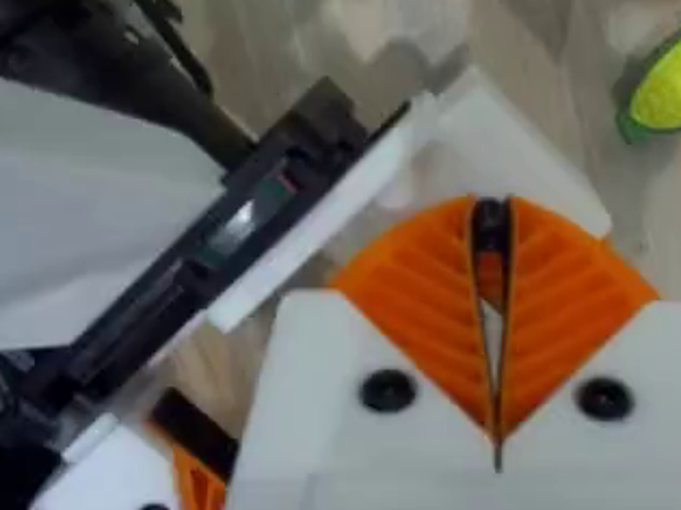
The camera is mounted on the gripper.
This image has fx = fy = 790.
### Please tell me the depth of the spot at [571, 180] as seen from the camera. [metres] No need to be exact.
Depth: 0.19 metres.

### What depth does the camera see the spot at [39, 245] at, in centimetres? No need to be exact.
The spot at [39, 245] sits about 16 centimetres away.

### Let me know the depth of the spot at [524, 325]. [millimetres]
162 millimetres from the camera.

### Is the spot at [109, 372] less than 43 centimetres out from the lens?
Yes.

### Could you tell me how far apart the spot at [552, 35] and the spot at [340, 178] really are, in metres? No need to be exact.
It's about 0.20 metres.

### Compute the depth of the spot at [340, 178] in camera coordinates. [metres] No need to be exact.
I'd estimate 0.19 metres.

